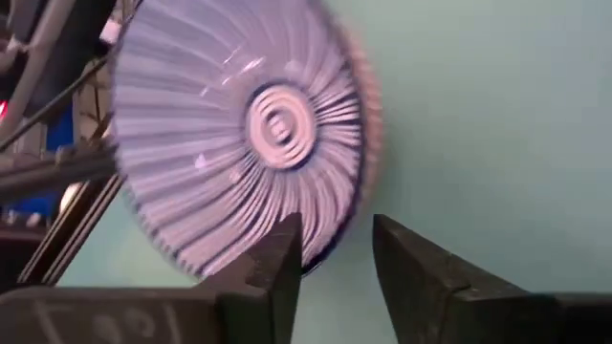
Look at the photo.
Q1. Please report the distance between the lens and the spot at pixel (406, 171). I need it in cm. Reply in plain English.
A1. From the viewpoint of this photo, the spot at pixel (406, 171) is 11.0 cm away.

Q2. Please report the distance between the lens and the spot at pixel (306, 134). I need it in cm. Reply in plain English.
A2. From the viewpoint of this photo, the spot at pixel (306, 134) is 13.1 cm away.

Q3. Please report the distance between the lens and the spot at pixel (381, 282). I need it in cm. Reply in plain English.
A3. From the viewpoint of this photo, the spot at pixel (381, 282) is 9.4 cm away.

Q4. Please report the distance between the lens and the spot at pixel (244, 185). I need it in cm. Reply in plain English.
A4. From the viewpoint of this photo, the spot at pixel (244, 185) is 14.1 cm away.

